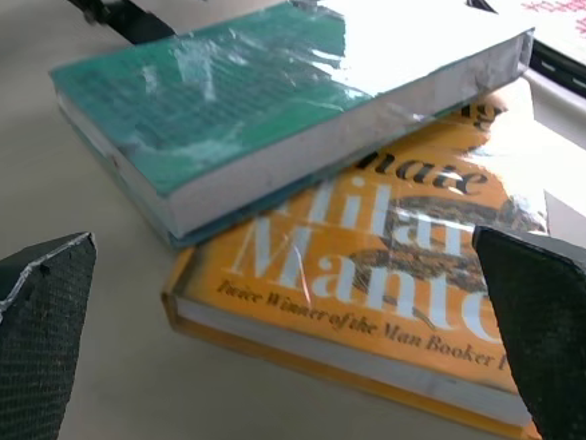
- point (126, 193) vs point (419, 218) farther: point (126, 193)
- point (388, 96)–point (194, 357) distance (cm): 13.8
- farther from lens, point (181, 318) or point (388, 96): point (388, 96)
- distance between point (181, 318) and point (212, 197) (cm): 4.6
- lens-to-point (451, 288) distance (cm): 19.4
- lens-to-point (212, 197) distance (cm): 19.8
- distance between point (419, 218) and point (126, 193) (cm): 13.7
